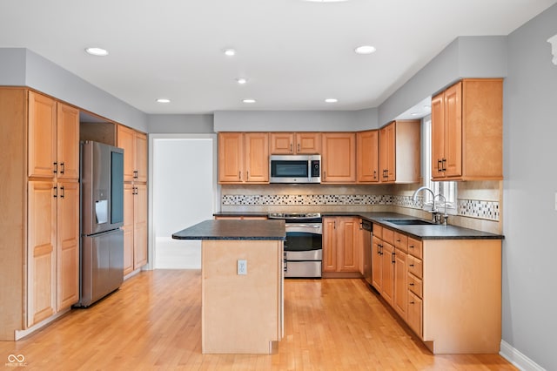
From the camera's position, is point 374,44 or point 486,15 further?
point 374,44

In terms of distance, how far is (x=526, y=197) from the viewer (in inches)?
110

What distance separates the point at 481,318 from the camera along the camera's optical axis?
303 centimetres

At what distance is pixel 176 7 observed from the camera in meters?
2.52

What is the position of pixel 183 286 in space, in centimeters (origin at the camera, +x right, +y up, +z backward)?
(-122, -128, -516)

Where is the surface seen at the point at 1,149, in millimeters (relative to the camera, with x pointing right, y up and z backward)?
(-2252, 293, -3289)

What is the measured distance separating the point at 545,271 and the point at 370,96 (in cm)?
294

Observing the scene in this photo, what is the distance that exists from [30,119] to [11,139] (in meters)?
0.21

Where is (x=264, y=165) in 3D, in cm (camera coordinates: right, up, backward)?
(-21, 30, -593)

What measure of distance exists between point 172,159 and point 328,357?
7803 mm

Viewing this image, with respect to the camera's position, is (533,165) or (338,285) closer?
(533,165)

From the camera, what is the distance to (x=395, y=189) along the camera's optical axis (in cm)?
604

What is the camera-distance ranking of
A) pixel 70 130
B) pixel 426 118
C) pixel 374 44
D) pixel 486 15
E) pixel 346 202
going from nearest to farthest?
pixel 486 15 → pixel 374 44 → pixel 70 130 → pixel 426 118 → pixel 346 202

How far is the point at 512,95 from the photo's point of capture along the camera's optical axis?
117 inches

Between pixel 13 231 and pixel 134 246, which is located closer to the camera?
pixel 13 231

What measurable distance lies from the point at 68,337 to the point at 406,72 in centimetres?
386

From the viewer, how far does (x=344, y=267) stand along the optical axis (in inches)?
221

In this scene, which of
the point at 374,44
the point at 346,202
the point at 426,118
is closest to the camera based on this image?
the point at 374,44

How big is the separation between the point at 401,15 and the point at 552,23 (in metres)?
0.92

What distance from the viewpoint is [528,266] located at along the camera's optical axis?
2756mm

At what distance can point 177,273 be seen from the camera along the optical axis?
233 inches

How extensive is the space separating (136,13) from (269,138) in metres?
3.44

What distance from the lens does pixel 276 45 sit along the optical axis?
3.21 m
